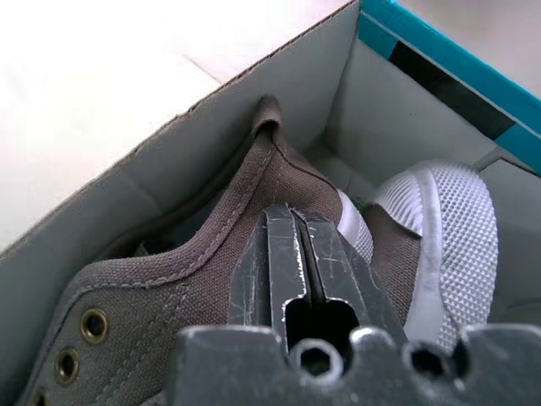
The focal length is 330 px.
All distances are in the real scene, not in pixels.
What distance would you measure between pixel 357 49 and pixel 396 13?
0.023m

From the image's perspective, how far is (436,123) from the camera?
0.430 feet

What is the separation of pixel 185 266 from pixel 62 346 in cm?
3.9

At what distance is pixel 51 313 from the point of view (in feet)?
0.336

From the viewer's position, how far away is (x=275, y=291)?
6.1 cm

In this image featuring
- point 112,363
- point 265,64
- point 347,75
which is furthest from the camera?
point 347,75

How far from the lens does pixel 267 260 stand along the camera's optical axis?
0.072 meters

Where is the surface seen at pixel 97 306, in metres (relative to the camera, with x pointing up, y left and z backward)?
(-0.027, 0.043, -0.084)

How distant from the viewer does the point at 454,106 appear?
12.1cm

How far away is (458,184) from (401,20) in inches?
2.29

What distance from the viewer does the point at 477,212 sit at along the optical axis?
10.4 centimetres

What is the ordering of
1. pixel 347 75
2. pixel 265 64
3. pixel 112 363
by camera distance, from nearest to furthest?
pixel 112 363 < pixel 265 64 < pixel 347 75

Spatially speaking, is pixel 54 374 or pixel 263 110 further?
pixel 263 110

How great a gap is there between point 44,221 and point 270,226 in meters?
0.057

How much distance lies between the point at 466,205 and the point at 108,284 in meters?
0.108

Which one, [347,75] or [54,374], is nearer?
[54,374]

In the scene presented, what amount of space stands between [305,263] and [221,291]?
31mm

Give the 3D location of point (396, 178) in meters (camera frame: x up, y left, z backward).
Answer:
(0.009, -0.050, -0.127)

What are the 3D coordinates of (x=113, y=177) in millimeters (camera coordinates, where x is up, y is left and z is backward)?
(7, 40, -86)

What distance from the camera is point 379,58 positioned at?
129 mm

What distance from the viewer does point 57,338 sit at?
87 millimetres

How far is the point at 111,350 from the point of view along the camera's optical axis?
8.2 cm

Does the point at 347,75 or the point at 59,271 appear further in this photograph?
the point at 347,75
